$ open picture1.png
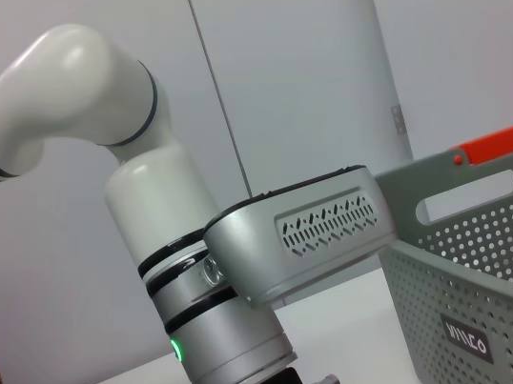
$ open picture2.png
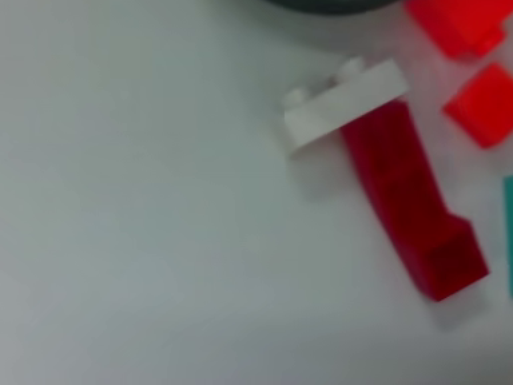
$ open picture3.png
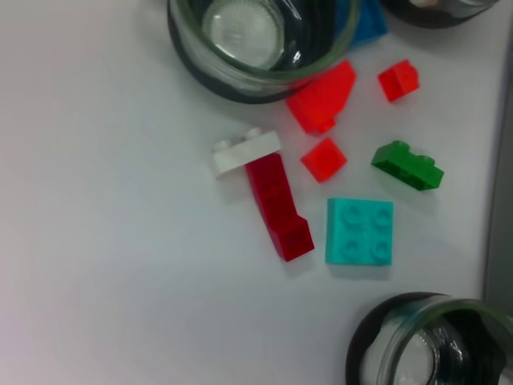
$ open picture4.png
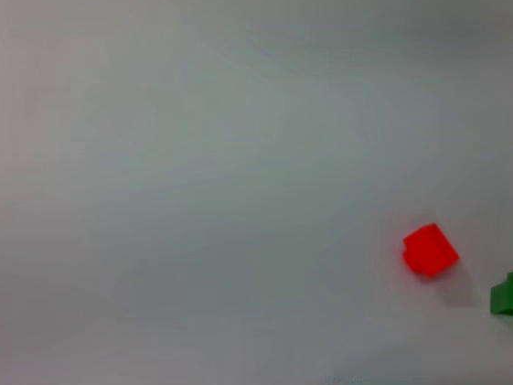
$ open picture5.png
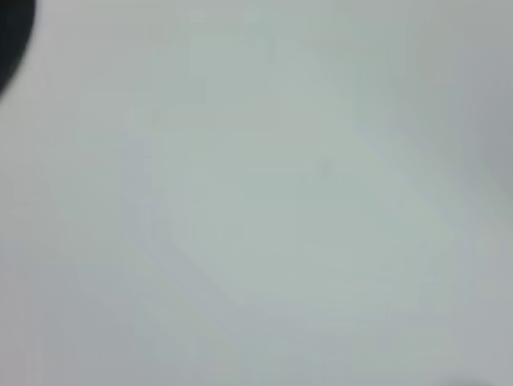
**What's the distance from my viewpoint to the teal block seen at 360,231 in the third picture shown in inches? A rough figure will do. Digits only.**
9

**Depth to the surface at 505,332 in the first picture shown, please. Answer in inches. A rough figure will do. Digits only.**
13

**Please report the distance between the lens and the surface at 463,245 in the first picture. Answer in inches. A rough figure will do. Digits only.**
23

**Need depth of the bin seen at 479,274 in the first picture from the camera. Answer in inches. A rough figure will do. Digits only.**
13

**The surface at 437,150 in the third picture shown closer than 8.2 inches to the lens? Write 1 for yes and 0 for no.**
0

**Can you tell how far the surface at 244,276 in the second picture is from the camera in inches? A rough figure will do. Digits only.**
8

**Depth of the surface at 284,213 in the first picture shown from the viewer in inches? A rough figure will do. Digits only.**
13

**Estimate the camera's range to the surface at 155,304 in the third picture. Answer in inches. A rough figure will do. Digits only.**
9

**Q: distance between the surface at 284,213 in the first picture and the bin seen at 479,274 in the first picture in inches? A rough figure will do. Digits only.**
5

